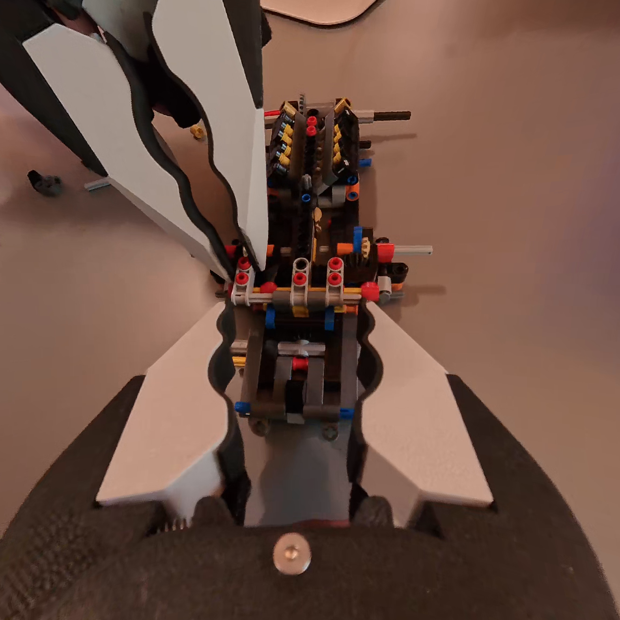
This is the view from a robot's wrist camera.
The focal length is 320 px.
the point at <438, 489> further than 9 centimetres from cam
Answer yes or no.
no

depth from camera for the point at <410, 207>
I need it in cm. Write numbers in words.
twenty centimetres

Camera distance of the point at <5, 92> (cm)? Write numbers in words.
thirty-one centimetres

